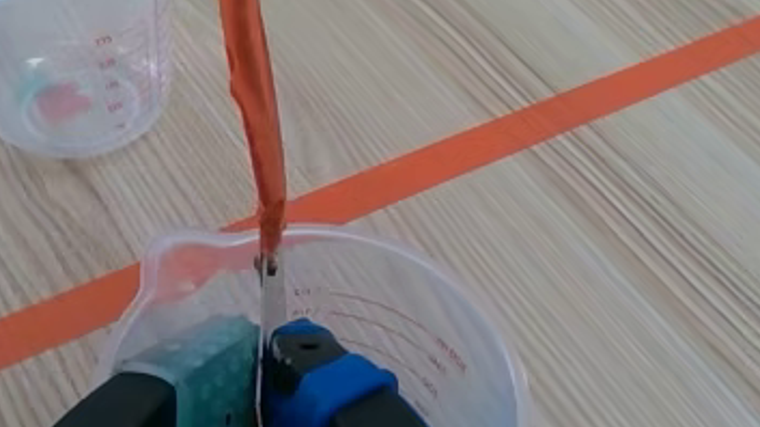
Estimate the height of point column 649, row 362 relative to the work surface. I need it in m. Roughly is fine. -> Its height is 0.00m.
